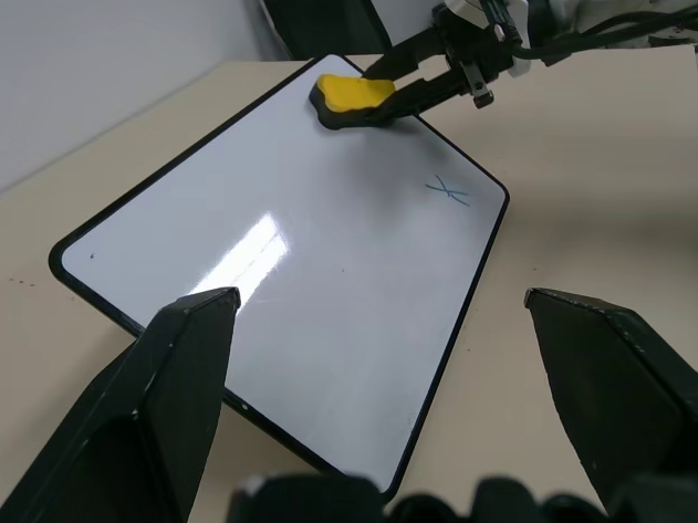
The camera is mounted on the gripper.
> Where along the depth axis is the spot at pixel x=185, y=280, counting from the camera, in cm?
~20.1 cm
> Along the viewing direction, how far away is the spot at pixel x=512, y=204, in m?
~0.361 m
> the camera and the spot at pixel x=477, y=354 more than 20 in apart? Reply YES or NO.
NO
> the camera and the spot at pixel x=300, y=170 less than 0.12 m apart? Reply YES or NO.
NO
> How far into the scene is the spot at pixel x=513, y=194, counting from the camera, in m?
~0.371 m
